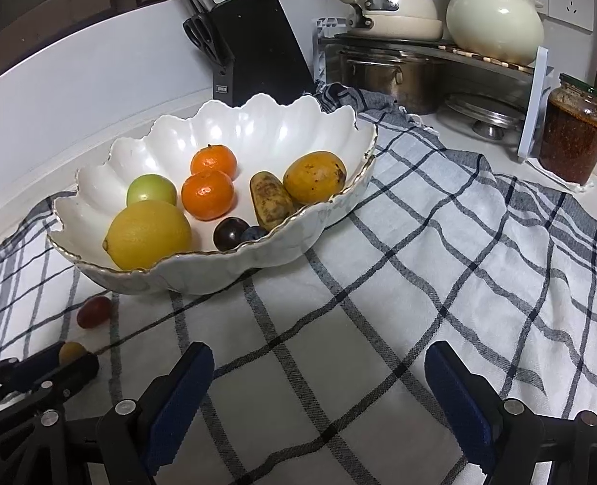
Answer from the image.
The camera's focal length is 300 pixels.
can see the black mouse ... no
the white scalloped bowl at column 265, row 261 depth (inches) ... 6.6
camera range to point column 506, row 376 (inches) ... 5.1
can see the small brown round fruit ... yes
the red grape at column 93, row 310 z-depth (inches) ... 7.2
viewer distance to point column 354, row 454 (inches) ... 4.6
pixel of the black knife block ... column 256, row 52
